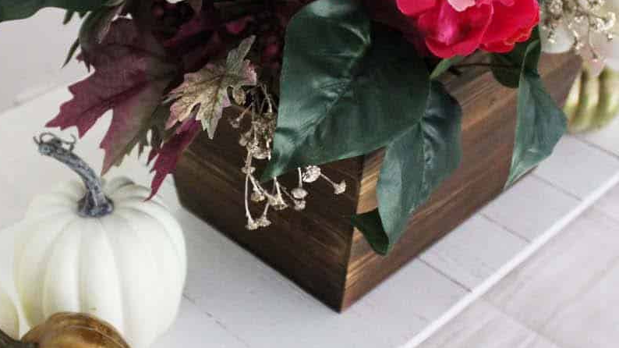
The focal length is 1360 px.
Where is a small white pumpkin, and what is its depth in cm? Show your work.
Location: (100, 253)
Opposite edges: (37, 141), (171, 323)
Span in pixels = √((171 − 37)² + (323 − 141)²) = 226 px
Physical span ≈ 13.0 cm
Distance = focal length × physical span ÷ span in pixels = 1360 × 13.0 ÷ 226 = 78.2 cm
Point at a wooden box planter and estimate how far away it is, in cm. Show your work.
Location: (329, 214)
Opposite edges: (228, 236), (562, 102)
Span in pixels = √((562 − 228)² + (236 − 102)²) = 360 px
Physical span ≈ 23.0 cm
Distance = focal length × physical span ÷ span in pixels = 1360 × 23.0 ÷ 360 = 86.9 cm
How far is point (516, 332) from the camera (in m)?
0.854
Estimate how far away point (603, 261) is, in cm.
91.1
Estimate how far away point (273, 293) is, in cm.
86.9
